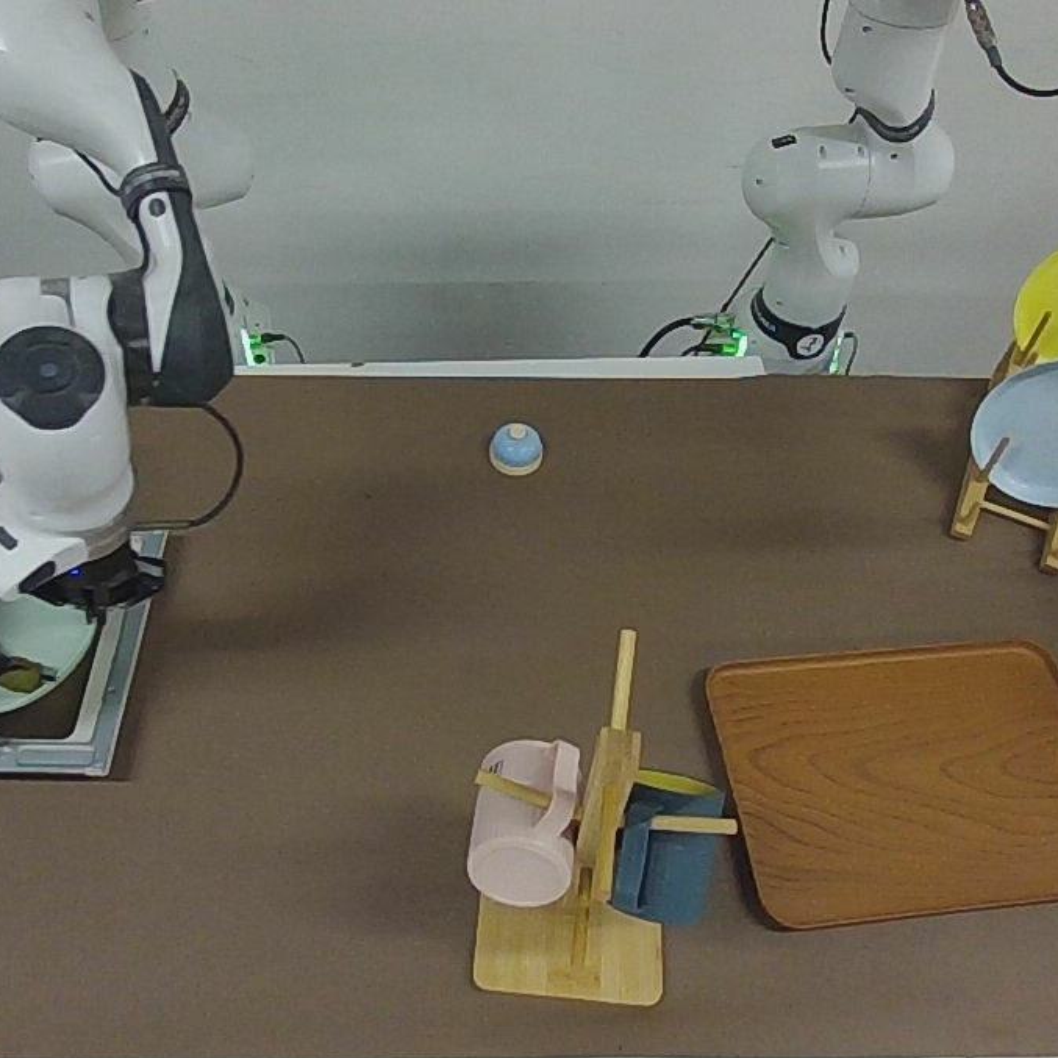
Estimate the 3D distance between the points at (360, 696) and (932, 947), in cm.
57.2
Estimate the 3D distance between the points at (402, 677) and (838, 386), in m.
0.688
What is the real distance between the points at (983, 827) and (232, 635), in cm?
76.2
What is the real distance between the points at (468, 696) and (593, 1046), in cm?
33.9
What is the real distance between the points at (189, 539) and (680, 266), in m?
1.198
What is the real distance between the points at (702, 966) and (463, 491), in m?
0.571
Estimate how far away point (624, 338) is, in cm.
202.0
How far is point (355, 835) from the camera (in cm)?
89.2
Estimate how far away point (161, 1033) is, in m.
0.788
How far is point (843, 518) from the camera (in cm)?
111.3
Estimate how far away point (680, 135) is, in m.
1.652
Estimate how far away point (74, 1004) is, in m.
0.803
